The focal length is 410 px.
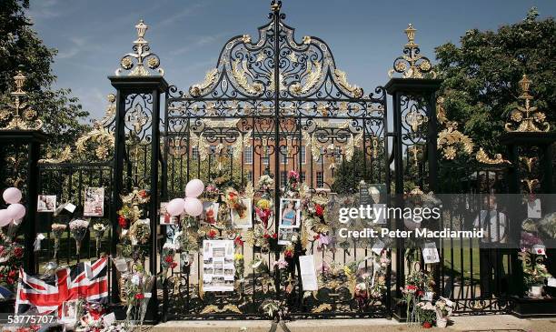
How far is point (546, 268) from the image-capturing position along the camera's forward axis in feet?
21.2

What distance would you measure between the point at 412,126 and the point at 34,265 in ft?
20.3

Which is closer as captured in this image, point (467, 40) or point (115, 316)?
point (115, 316)

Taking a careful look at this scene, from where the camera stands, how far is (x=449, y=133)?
20.9ft

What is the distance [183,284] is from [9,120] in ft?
14.5

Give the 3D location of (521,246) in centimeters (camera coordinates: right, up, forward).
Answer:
(387, -127, 648)

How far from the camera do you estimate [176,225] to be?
6.30 meters

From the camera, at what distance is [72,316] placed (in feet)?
18.6

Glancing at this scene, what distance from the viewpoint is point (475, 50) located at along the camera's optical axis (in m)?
15.0

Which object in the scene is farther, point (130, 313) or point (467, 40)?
point (467, 40)

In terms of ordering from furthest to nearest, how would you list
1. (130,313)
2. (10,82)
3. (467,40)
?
1. (467,40)
2. (10,82)
3. (130,313)

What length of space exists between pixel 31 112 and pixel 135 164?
1.77 meters

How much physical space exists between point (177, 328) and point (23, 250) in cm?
280

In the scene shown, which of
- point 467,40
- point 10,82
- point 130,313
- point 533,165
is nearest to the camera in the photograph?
point 130,313

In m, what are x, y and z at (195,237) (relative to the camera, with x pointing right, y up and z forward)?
(-1.25, -1.09, 6.21)

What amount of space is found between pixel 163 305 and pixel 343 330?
2.63m

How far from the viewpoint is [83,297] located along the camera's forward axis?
568cm

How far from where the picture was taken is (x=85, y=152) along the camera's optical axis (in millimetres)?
7094

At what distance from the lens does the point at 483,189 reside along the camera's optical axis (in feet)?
23.6

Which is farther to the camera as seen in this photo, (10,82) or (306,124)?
(10,82)

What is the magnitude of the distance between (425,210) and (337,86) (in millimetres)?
2348

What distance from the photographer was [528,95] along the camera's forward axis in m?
6.56

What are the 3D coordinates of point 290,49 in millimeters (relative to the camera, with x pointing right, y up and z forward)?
(195, 1844, 6488)
